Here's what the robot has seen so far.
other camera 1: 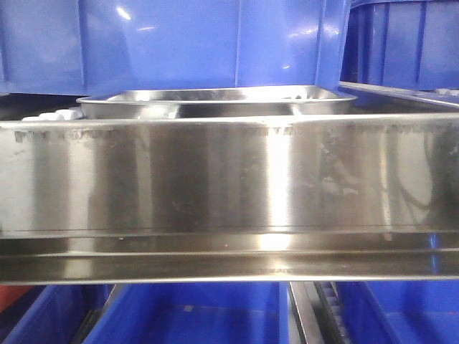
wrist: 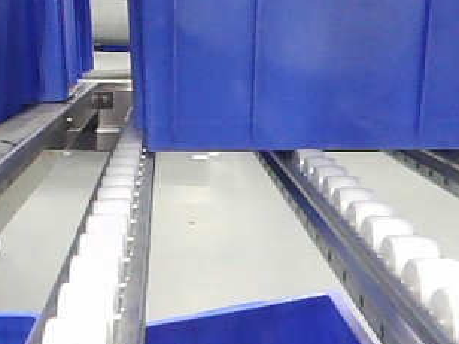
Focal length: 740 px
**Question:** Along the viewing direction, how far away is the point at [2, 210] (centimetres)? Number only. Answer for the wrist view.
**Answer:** 44.6

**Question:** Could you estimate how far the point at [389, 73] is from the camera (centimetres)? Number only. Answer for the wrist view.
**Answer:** 63.0

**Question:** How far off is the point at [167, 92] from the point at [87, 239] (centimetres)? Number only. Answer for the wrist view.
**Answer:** 27.9

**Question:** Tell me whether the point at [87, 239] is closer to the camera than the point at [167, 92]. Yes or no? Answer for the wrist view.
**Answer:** yes

